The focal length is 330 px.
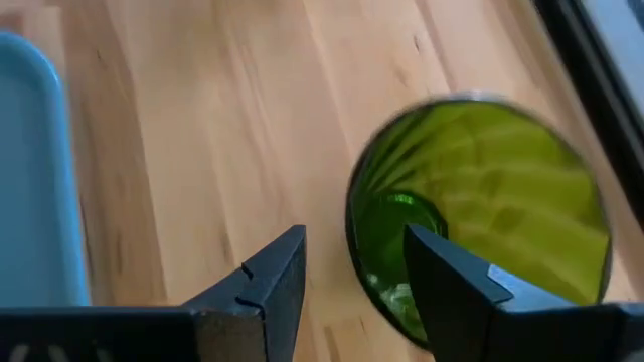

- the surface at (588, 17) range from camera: 0.249 m
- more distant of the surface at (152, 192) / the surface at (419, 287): the surface at (152, 192)
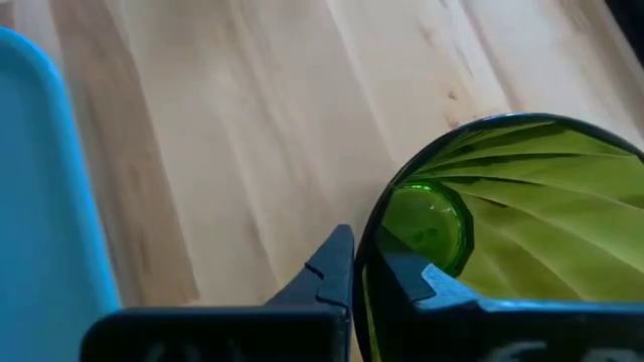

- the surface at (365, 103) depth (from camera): 0.213 m
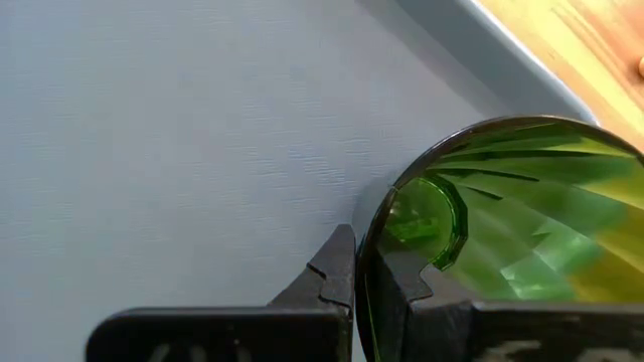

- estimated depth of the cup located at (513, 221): 0.127 m
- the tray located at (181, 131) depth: 0.189 m
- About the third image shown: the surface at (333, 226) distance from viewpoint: 0.202 m
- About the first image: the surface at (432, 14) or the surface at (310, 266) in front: the surface at (310, 266)
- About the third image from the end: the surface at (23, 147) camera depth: 0.214 m
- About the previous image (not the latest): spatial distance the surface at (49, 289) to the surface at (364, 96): 0.221 m
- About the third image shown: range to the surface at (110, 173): 0.185 m
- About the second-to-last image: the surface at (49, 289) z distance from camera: 0.187 m
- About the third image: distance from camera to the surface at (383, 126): 0.203 m
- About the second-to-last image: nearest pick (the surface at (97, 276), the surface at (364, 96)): the surface at (97, 276)
